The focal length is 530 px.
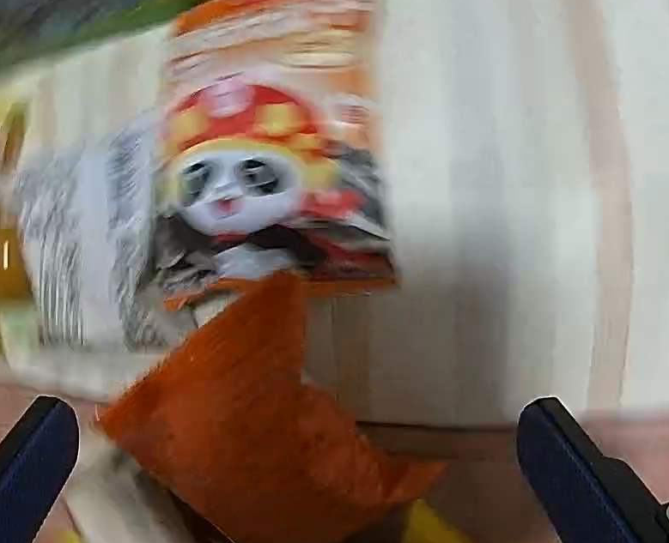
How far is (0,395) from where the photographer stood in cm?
20.8

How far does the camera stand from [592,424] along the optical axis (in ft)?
0.511

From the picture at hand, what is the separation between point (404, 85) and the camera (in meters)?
0.175

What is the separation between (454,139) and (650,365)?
0.101 meters

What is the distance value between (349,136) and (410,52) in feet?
0.129

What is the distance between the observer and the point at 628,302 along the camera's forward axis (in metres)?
0.155

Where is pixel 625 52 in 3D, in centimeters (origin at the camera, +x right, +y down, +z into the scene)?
(10.7, -7.7, 15.9)

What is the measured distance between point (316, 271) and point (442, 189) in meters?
0.049

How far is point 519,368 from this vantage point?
162 mm

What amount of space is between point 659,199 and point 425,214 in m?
0.083

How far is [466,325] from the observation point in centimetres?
16.5

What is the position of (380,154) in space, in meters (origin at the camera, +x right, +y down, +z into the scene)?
(0.015, -0.039, 0.173)

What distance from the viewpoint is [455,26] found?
17.3cm

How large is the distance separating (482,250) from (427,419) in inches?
2.27

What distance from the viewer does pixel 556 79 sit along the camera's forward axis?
0.165 metres

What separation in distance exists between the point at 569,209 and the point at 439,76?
6.3 cm

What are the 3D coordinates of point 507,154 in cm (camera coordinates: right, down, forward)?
(5.8, -3.8, 16.6)

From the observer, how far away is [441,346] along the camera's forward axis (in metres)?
0.166
